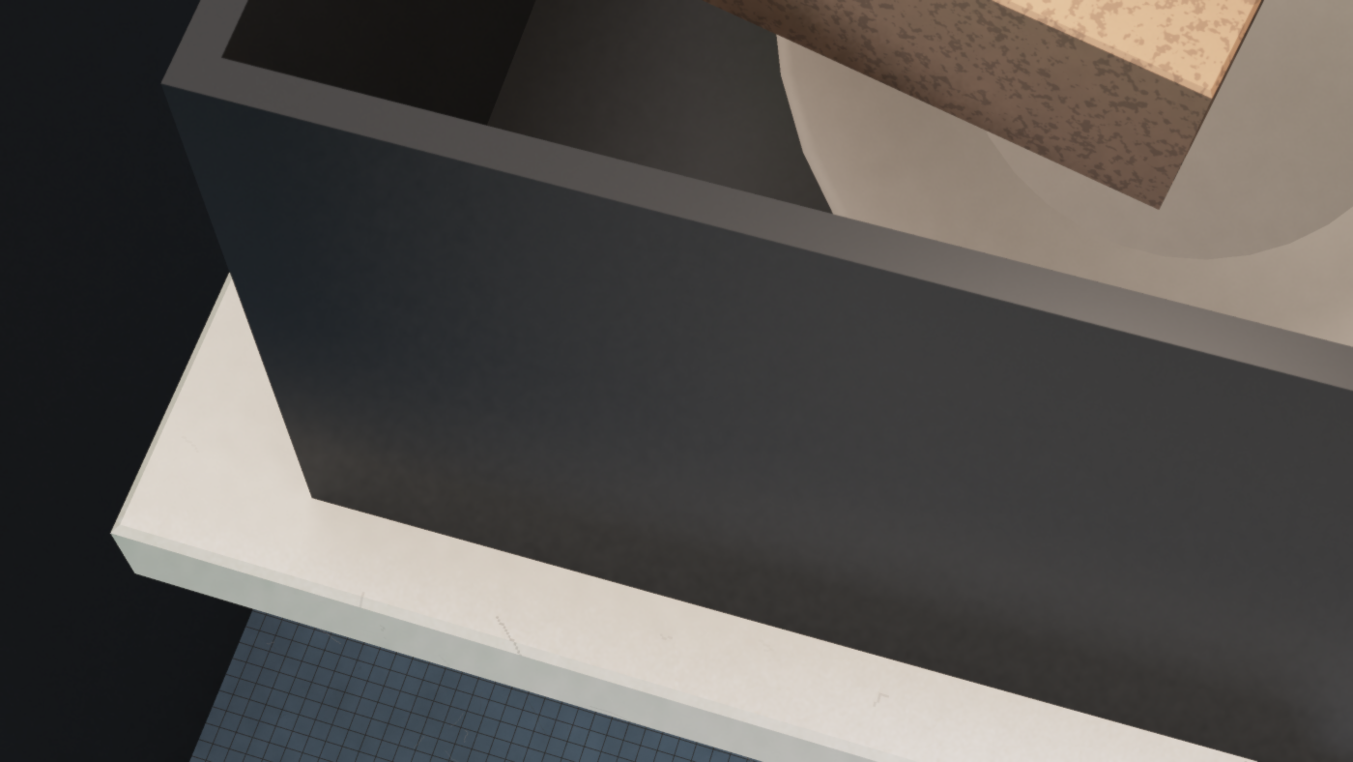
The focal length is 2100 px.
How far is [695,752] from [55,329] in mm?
591

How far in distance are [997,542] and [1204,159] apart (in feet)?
0.393

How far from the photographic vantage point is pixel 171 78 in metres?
0.336

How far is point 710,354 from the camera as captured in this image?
0.364 meters

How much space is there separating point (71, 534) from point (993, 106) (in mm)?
822

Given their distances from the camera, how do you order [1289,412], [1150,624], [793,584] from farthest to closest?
1. [793,584]
2. [1150,624]
3. [1289,412]

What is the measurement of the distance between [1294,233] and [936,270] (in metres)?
0.177

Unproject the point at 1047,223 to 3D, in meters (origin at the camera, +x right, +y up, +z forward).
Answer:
(0.082, 0.035, 0.465)

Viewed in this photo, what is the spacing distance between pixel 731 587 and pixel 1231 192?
142mm

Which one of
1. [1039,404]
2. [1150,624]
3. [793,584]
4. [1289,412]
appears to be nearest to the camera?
[1289,412]

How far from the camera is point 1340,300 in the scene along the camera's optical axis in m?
0.462

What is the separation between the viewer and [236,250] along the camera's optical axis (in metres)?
0.382

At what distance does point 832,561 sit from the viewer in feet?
1.416

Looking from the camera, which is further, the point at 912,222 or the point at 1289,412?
the point at 912,222

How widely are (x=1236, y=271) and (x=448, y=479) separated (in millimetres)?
180

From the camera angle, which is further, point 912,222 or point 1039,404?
point 912,222

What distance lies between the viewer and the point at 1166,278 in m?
0.465

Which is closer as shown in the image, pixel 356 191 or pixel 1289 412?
pixel 1289 412

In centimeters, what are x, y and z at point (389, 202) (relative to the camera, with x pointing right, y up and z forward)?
(-4.8, 3.0, 34.9)

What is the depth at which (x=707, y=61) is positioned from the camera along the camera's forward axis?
0.539 meters

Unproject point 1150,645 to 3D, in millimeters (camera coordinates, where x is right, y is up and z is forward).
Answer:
(95, -53, 423)

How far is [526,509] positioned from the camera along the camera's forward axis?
455 mm

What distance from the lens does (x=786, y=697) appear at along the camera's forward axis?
0.469 m
